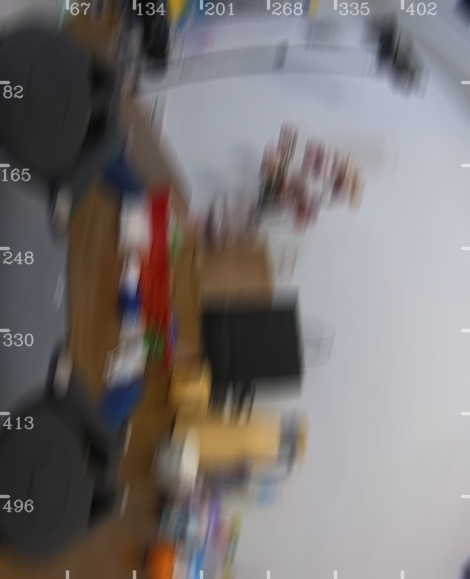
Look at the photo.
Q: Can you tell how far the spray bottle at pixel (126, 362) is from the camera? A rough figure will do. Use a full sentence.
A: Seen from the camera, the spray bottle at pixel (126, 362) lies at a depth of 0.38 m.
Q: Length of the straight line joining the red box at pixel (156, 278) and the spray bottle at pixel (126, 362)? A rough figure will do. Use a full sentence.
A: The direct distance between the red box at pixel (156, 278) and the spray bottle at pixel (126, 362) works out to 0.16 m.
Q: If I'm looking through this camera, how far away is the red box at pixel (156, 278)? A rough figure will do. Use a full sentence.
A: The distance from the camera to the red box at pixel (156, 278) is 0.47 m.
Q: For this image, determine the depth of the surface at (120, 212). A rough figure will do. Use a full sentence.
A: Relative to the camera, the surface at (120, 212) sits at a depth of 0.43 m.
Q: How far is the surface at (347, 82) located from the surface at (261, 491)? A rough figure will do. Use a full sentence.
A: From the surface at (347, 82) to the surface at (261, 491) it is 1.90 m.
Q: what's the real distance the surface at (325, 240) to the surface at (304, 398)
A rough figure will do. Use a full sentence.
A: The estimated distance from the surface at (304, 398) to the surface at (325, 240) is 0.53 m.
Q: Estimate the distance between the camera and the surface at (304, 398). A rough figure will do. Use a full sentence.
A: From the viewpoint of this photo, the surface at (304, 398) is 0.80 m away.
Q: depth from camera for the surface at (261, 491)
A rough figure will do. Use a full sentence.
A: From where the picture was taken, the surface at (261, 491) is about 0.68 m away.
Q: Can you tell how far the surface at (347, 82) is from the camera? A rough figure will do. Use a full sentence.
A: The surface at (347, 82) lies at roughly 1.16 m from the camera.
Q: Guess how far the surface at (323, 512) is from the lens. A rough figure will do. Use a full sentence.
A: From the viewpoint of this photo, the surface at (323, 512) is 0.67 m away.
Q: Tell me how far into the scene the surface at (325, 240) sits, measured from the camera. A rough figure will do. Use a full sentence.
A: The distance between the lens and the surface at (325, 240) is 0.93 m.
